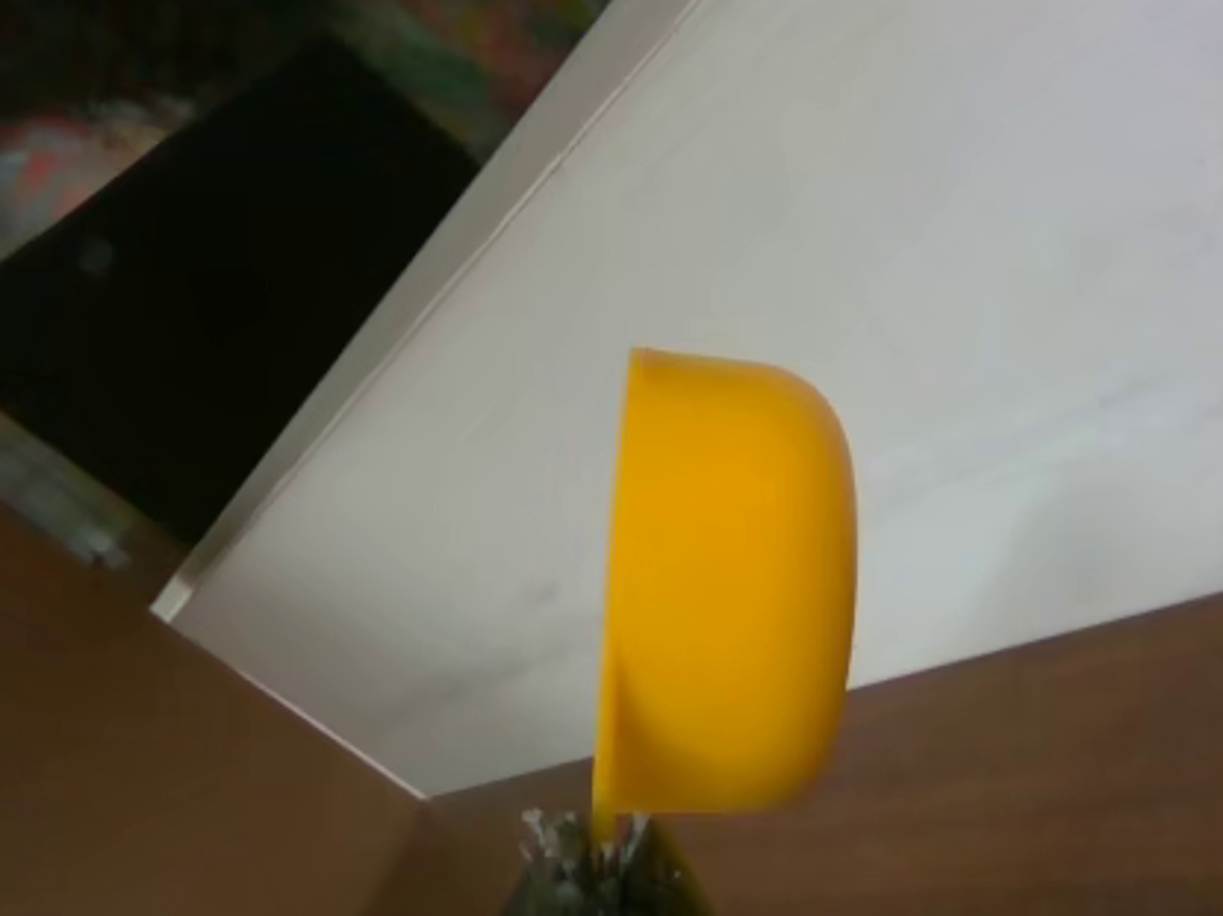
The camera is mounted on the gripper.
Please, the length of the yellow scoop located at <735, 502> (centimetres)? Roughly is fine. 5 cm.
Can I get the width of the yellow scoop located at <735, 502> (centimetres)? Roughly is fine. 3 cm.
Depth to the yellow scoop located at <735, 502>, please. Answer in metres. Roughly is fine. 0.10 m.
